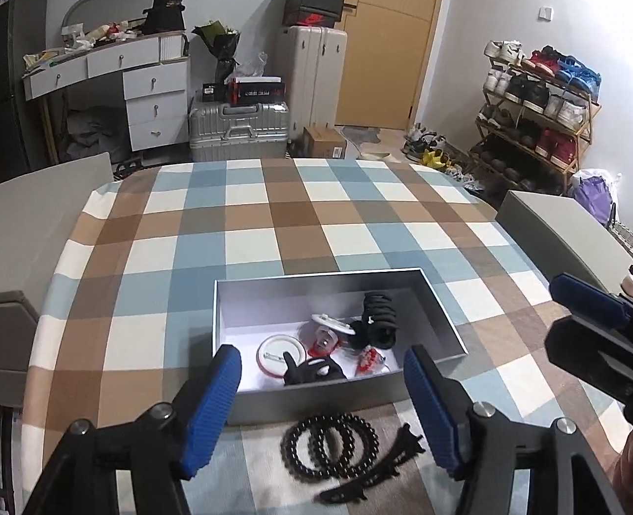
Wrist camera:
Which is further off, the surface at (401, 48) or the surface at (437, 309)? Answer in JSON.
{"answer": "surface at (401, 48)"}

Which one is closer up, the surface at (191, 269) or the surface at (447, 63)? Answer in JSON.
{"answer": "surface at (191, 269)"}

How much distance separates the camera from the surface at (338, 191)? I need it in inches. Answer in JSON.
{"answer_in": 19.1}

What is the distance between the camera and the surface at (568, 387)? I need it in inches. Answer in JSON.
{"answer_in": 9.4}

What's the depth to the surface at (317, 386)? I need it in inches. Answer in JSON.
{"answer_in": 6.8}

